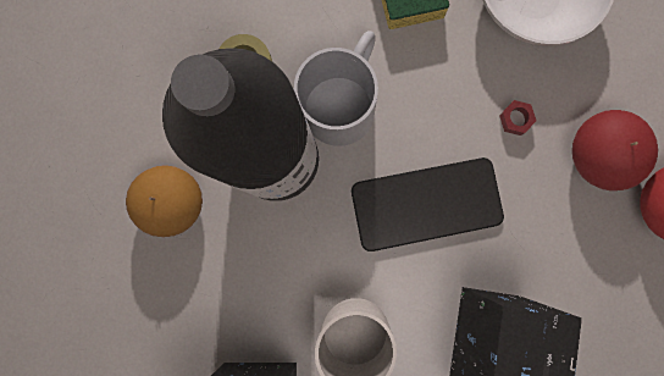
Where along the depth axis is the nut at (526, 114), counting from the camera? Tell me briefly.
About 61.2 cm.
The point at (393, 313) — depth? Tell me briefly.
The point at (393, 313) sits about 61.2 cm away.
In terms of distance from the camera, does the point at (302, 170) exceed the phone at (426, 204)? (Y/N)
N
I want to know how far the point at (372, 342) is from the camera. Tell me briefly.
It's 60.6 cm away.
